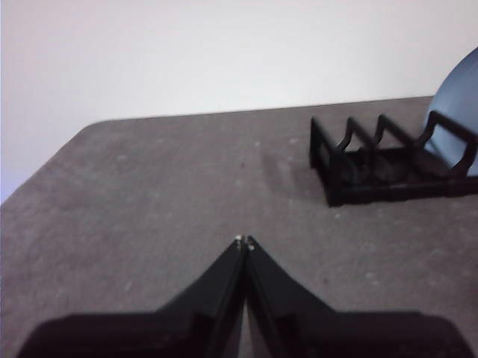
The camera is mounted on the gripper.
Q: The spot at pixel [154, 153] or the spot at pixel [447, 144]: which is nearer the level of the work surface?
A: the spot at pixel [154, 153]
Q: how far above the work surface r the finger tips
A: 15.5 cm
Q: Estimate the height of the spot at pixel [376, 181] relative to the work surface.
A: 2.2 cm
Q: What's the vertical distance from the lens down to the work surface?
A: 24.3 cm
